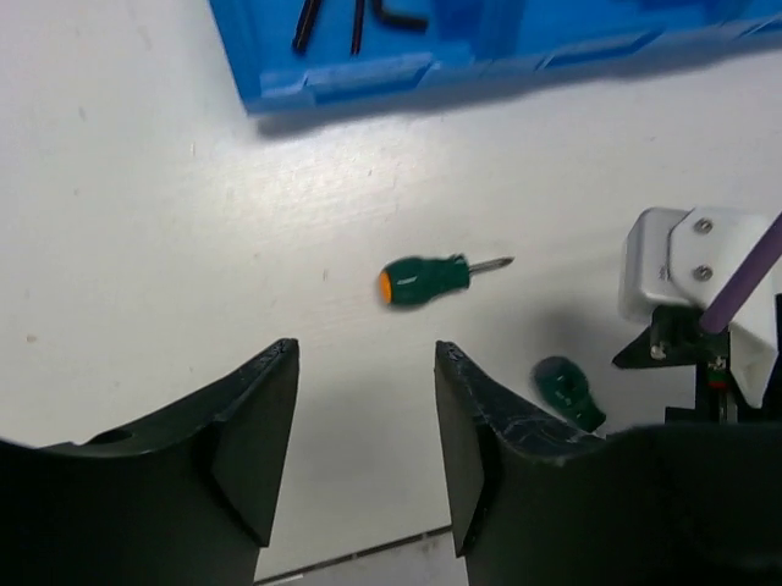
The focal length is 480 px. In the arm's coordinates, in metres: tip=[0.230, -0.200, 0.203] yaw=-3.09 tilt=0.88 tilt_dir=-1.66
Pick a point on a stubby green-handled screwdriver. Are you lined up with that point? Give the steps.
Stubby green-handled screwdriver: at (413, 280)
Going straight down, the gripper lands at: (333, 316)
Offset right in the picture: about 0.051 m
Offset up in the picture: about 0.025 m
Picture right, in the arm's axes = (cos(yaw), sin(yaw)) = (cos(-3.09), sin(-3.09)) = (-0.999, -0.052)
Picture up, in the arm's axes = (-sin(yaw), cos(yaw)) = (0.052, -0.999)
Move = offset right * picture right + offset up * picture up = 0.051 * (-0.999, -0.052) + 0.025 * (0.052, -0.999) = (-0.050, -0.028) m
Goal = tip + move = (0.230, -0.200) + (-0.050, -0.028) = (0.180, -0.228) m
Length of the move = sqrt((-0.050)^2 + (-0.028)^2) = 0.057 m
Lined up (within 0.02 m)? 0.057 >= 0.02, so no
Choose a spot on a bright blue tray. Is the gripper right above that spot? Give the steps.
Bright blue tray: at (477, 39)
Going straight down, the gripper lands at: (333, 316)
Offset right in the picture: about 0.097 m
Offset up in the picture: about 0.189 m
Picture right, in the arm's axes = (cos(yaw), sin(yaw)) = (cos(-3.09), sin(-3.09)) = (-0.999, -0.052)
Picture up, in the arm's axes = (-sin(yaw), cos(yaw)) = (0.052, -0.999)
Move = offset right * picture right + offset up * picture up = 0.097 * (-0.999, -0.052) + 0.189 * (0.052, -0.999) = (-0.087, -0.194) m
Goal = tip + move = (0.230, -0.200) + (-0.087, -0.194) = (0.143, -0.394) m
Length of the move = sqrt((-0.087)^2 + (-0.194)^2) = 0.213 m
Lined up (within 0.02 m)? 0.213 >= 0.02, so no
